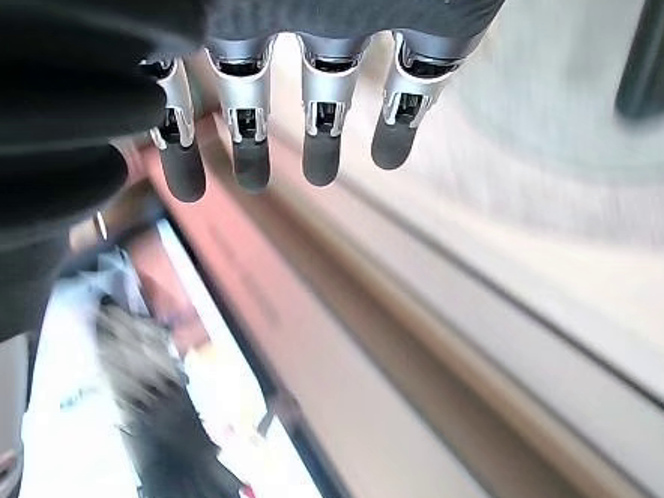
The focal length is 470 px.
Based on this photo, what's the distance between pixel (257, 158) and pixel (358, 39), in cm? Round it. Roughly 7cm.
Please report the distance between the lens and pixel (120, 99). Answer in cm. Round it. Roughly 5cm.
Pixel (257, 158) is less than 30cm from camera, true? Yes.
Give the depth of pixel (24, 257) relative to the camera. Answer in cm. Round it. Roughly 6cm.
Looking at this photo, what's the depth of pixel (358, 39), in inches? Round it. Roughly 4in.
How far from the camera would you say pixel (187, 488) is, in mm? Roughly 313mm.
